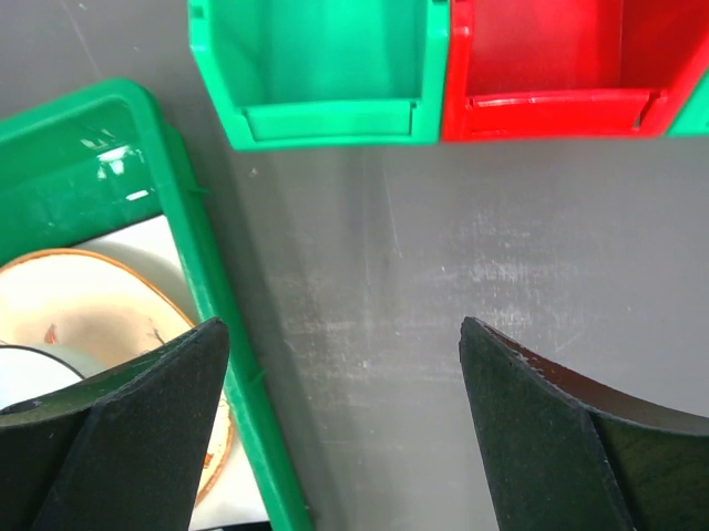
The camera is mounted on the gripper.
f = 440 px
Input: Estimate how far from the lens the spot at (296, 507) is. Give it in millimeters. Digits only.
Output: 275
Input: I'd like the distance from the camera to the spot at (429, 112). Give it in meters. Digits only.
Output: 0.228
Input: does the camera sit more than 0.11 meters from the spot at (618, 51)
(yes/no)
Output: yes
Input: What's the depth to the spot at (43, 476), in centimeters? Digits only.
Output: 5.9
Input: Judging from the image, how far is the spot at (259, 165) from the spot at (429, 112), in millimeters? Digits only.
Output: 118
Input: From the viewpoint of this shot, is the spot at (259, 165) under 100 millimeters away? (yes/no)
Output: no
